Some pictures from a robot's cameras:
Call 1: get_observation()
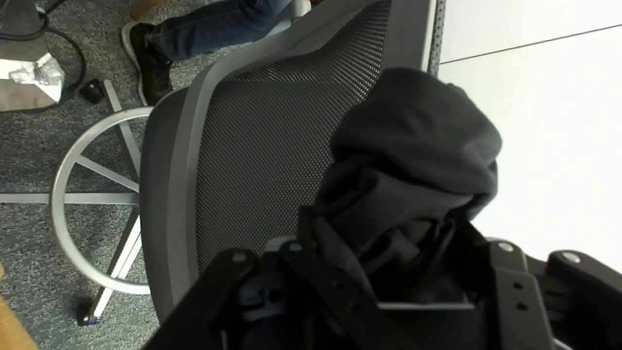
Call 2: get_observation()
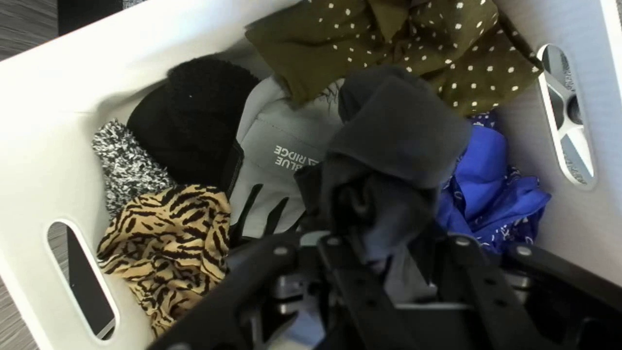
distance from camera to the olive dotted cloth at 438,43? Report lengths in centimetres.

25.4 centimetres

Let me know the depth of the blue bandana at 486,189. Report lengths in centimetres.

28.5 centimetres

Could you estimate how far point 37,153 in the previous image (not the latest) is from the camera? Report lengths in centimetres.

98.6 centimetres

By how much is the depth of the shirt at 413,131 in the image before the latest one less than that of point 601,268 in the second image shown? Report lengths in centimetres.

11.5 centimetres

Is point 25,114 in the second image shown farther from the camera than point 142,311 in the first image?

no

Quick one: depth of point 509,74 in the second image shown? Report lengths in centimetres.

24.5 centimetres

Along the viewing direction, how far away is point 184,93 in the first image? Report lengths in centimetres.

45.3 centimetres

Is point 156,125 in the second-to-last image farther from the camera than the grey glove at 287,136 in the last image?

yes

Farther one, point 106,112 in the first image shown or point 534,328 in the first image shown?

point 106,112 in the first image shown

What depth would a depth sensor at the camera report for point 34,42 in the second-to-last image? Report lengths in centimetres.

38.2 centimetres

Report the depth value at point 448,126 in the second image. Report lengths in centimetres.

14.3 centimetres

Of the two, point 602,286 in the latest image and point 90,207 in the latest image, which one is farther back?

point 90,207 in the latest image

